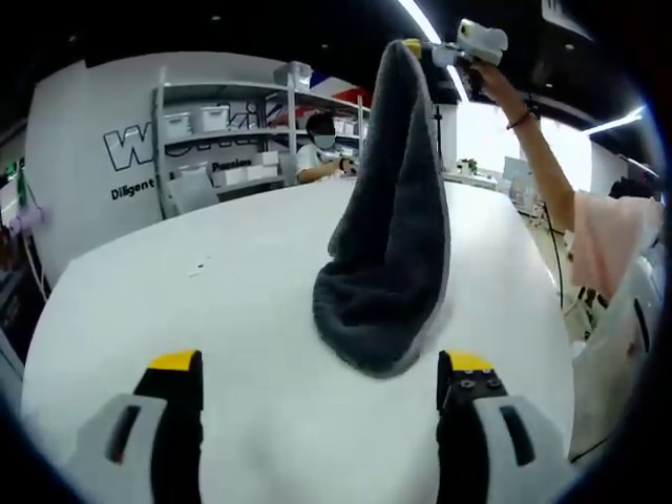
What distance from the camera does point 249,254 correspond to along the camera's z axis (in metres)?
0.426

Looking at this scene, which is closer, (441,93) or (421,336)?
(421,336)

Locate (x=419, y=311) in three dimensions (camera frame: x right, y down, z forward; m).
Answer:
(0.091, 0.061, 0.215)

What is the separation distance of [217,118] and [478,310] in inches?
87.48

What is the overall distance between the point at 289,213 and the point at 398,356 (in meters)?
0.606

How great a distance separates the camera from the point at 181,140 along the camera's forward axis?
1.399 metres

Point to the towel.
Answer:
[391, 240]

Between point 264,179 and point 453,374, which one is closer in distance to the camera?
point 453,374

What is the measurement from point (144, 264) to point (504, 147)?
638.1 centimetres

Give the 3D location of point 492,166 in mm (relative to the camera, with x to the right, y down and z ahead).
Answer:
(4014, -2175, 4164)

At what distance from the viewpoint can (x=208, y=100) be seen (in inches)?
68.77

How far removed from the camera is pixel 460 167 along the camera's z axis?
311.7 centimetres

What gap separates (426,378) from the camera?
16.5 centimetres

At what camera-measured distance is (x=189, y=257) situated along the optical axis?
1.383ft

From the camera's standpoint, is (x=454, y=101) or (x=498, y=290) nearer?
(x=498, y=290)

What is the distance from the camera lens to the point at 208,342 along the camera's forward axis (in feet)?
0.685

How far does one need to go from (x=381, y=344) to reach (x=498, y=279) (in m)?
0.264

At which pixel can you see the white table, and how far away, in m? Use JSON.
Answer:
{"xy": [210, 306], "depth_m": 0.271}

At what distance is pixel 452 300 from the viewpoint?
266mm
